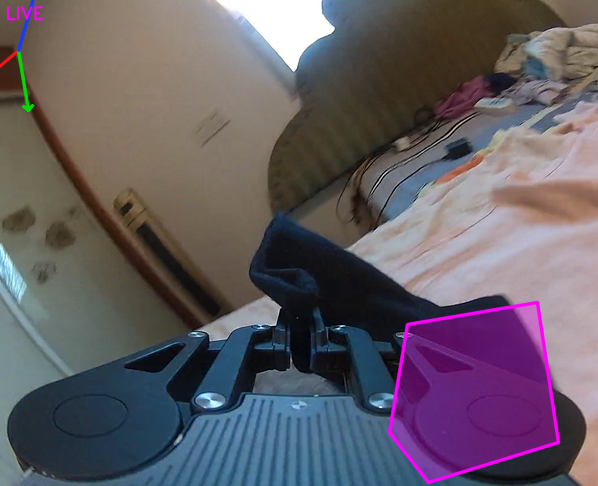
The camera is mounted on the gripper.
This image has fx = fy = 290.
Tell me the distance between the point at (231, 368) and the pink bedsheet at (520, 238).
Best guess: 32 centimetres.
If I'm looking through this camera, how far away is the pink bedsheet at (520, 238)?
The camera is 26 centimetres from the pink bedsheet at (520, 238).
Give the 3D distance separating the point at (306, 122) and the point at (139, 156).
82 centimetres or so.
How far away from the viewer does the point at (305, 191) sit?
124 centimetres.
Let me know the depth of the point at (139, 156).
It's roughly 125 centimetres from the lens.
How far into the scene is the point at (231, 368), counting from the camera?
That's 7 centimetres.
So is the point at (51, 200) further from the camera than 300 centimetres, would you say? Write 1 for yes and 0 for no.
0
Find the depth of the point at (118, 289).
Maybe 124 centimetres.
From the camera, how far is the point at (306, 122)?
Looks like 114 centimetres.
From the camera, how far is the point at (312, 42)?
It's roughly 107 centimetres from the lens.
